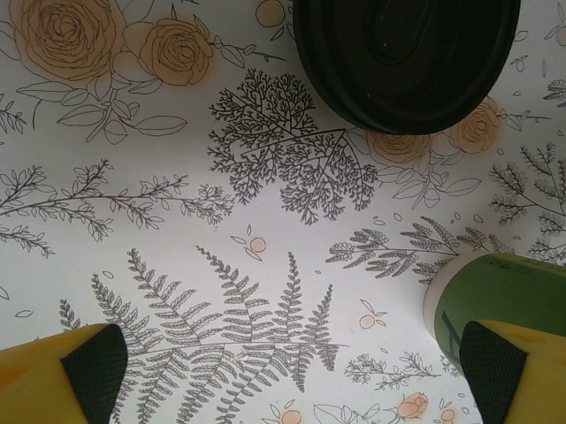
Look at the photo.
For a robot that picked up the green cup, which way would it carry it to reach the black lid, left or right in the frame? left
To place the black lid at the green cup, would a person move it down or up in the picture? down
